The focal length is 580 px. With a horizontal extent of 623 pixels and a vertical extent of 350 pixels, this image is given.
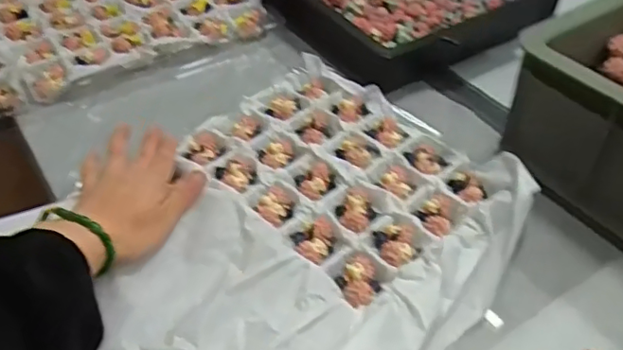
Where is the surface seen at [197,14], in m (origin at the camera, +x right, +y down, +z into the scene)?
(-0.135, -0.190, 0.688)

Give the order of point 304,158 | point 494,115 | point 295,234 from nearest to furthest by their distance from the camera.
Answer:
point 295,234 → point 304,158 → point 494,115

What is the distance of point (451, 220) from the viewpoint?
0.47 metres

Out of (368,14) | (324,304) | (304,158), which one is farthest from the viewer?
(368,14)

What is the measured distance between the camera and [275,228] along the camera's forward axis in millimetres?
446

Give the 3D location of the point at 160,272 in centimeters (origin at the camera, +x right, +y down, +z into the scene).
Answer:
(-10.7, 7.0, 41.4)

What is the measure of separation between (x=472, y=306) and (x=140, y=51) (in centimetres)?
43.6

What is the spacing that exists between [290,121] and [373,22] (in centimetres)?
20.4

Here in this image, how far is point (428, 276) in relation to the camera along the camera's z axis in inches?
16.25

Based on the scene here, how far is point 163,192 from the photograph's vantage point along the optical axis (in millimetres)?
441

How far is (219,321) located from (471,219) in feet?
0.69

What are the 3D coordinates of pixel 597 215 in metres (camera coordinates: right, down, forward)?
(0.238, 0.033, 0.485)

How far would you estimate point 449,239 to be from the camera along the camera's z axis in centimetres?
44.0

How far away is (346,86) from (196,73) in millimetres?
169

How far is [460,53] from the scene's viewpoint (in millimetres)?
672

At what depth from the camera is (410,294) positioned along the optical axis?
1.298 feet

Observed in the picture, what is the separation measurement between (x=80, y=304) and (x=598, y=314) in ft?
1.17

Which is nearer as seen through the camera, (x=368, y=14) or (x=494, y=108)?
(x=494, y=108)

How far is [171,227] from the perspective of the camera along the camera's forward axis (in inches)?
17.23

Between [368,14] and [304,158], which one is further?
[368,14]

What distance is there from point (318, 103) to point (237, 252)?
0.662ft

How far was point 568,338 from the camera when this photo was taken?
0.41 m

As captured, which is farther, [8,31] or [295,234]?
[8,31]
